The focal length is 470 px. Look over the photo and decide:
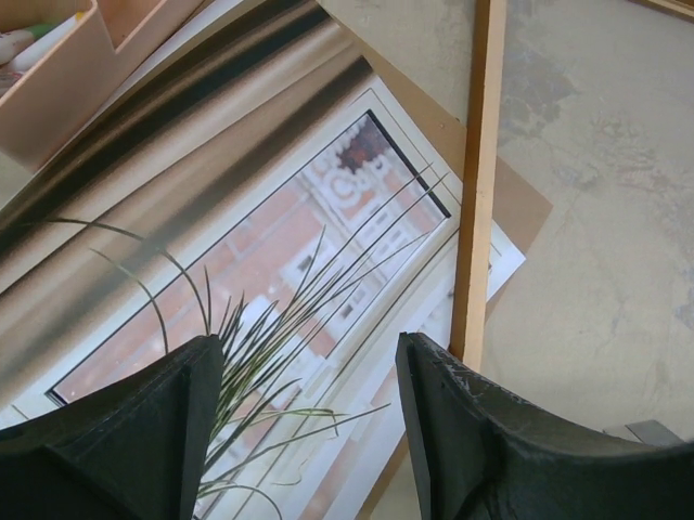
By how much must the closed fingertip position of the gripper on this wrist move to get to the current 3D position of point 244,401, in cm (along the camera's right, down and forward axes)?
(-5.6, 6.6, 15.6)

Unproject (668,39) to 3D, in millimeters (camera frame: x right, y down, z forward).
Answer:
(303, -208, 444)

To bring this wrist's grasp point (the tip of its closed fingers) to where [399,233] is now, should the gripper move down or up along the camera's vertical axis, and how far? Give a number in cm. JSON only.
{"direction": "up", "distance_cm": 4.6}

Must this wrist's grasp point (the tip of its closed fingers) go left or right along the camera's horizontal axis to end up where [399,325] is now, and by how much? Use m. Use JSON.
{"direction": "right", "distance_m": 0.049}

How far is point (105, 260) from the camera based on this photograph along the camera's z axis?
11.29 inches

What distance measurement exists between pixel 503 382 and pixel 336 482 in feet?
0.49

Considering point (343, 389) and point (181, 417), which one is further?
point (343, 389)

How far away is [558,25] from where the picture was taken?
16.07 inches

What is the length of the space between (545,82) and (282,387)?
1.081ft

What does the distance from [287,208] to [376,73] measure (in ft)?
0.41

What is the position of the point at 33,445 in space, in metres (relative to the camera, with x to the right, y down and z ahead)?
(-0.043, 0.025, 0.061)

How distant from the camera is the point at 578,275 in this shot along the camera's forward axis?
393 millimetres

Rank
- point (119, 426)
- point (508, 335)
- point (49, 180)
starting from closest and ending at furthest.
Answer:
point (119, 426), point (49, 180), point (508, 335)

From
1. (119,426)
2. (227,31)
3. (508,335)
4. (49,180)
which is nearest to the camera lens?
(119,426)

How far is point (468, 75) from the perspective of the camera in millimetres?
376

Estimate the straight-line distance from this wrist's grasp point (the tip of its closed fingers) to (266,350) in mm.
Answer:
172

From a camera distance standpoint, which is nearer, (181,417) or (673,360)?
(181,417)

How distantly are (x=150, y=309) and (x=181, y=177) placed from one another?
8.8cm

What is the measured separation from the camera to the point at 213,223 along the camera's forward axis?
30.7 cm

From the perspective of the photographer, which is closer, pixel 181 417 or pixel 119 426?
pixel 119 426

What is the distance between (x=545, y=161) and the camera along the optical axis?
392 millimetres

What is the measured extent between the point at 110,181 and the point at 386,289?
0.20 m

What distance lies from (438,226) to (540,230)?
0.311 ft

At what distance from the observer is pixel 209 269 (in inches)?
11.98

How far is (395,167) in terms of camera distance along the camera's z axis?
1.139 feet

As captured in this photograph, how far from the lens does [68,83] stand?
9.48 inches

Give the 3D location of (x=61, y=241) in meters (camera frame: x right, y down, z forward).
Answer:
(-0.176, -0.012, 0.281)
